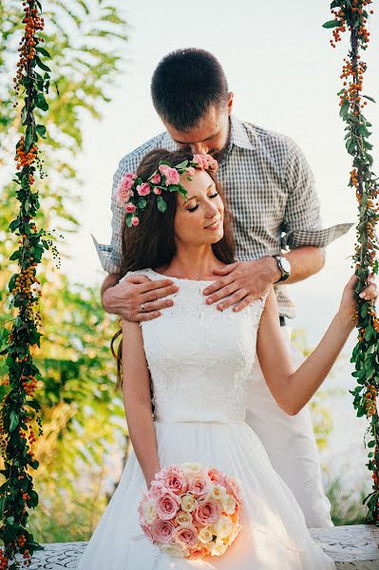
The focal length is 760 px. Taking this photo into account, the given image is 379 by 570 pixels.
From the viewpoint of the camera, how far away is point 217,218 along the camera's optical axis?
9.88 feet

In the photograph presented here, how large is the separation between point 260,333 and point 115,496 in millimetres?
852

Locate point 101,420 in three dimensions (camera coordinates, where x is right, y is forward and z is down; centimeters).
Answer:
(-71, 614, 109)

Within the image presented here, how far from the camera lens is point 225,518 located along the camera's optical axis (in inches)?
94.7

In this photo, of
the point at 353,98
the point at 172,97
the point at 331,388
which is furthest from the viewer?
the point at 331,388

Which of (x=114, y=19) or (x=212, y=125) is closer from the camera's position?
(x=212, y=125)

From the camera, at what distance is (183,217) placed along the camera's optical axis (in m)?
3.04

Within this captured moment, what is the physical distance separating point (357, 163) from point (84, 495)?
4.03 m

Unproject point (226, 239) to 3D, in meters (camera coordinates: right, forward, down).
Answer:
(0.16, 3.28, -0.19)

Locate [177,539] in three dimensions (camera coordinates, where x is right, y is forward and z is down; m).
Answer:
(-0.04, 2.37, 0.79)

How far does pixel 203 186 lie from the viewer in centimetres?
302

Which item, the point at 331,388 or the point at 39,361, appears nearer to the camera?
the point at 39,361

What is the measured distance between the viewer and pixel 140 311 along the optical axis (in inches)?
119

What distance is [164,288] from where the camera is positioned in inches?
119

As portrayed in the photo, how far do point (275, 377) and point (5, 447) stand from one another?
1125 millimetres

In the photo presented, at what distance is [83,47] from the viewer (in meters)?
6.08

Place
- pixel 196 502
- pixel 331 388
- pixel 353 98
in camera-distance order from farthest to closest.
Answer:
1. pixel 331 388
2. pixel 353 98
3. pixel 196 502

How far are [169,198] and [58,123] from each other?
131 inches

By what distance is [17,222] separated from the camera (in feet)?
9.77

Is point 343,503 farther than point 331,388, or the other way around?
point 331,388

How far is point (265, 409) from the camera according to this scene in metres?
3.62

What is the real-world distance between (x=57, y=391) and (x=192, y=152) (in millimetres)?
3197

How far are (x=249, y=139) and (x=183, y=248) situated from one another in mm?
902
